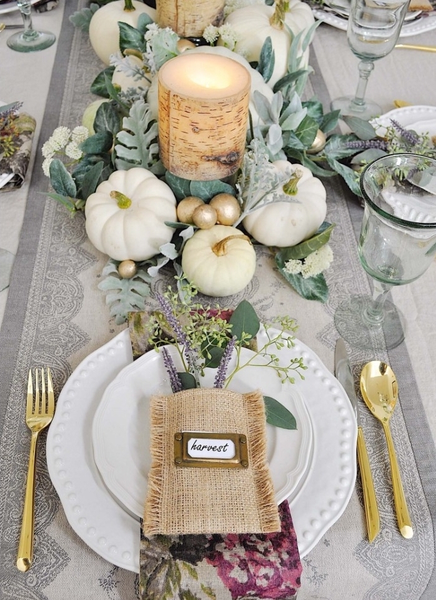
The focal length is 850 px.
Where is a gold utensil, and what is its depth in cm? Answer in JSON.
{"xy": [35, 426], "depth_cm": 77.9}
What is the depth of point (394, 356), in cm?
88.1
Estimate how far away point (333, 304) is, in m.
0.94
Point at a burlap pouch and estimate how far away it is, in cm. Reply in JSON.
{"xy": [208, 484], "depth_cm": 69.2}
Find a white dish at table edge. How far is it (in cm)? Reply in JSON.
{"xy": [122, 524], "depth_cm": 70.3}
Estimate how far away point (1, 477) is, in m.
0.76
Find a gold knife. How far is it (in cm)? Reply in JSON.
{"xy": [361, 446], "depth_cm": 77.7}
